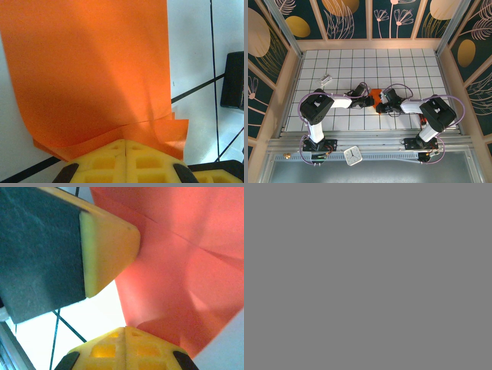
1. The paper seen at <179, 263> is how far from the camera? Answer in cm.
The camera's distance to the paper seen at <179, 263> comes out to 7.2 cm.
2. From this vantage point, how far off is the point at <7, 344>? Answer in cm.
The distance from the camera to the point at <7, 344> is 26.3 cm.
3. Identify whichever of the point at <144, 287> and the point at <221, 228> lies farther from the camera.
Between the point at <144, 287> and the point at <221, 228>, the one lying at greater depth is the point at <144, 287>.
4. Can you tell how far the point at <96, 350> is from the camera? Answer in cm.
From the viewpoint of this photo, the point at <96, 350> is 7.1 cm away.
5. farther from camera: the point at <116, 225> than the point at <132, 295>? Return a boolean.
false
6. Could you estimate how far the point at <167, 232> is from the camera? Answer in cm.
From the lens, the point at <167, 232> is about 7.4 cm away.
